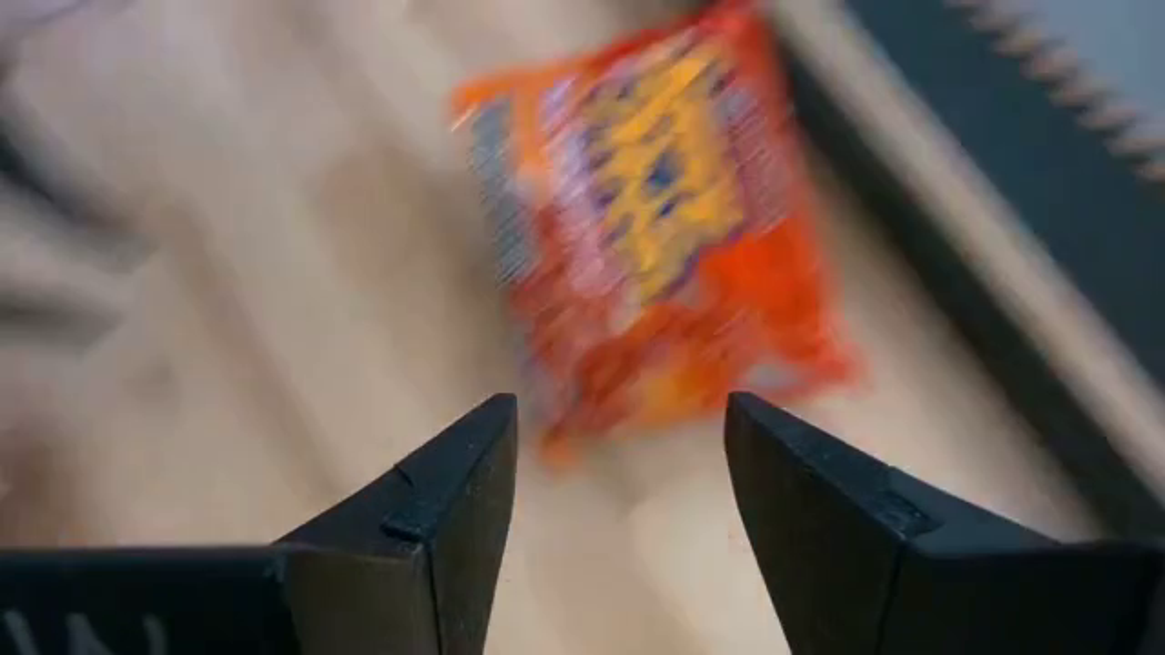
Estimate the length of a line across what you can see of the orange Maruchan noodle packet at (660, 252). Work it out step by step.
Physical size ≈ 13.4 cm
Edge pixels: (605, 51), (704, 412)
Size in the image = sqrt((704 - 605)^2 + (412 - 51)^2) = 374 px
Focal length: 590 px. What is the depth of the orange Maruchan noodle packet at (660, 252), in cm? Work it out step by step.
Distance from the camera = focal length * physical size / size in the image = 590 * 13.4 / 374 = 21.1 cm
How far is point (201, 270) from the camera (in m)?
0.25
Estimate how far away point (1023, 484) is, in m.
0.21
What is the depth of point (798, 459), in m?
0.08
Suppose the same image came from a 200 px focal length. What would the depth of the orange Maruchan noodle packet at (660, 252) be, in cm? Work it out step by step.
Distance from the camera = focal length * physical size / size in the image = 200 * 13.4 / 374 = 7.2 cm
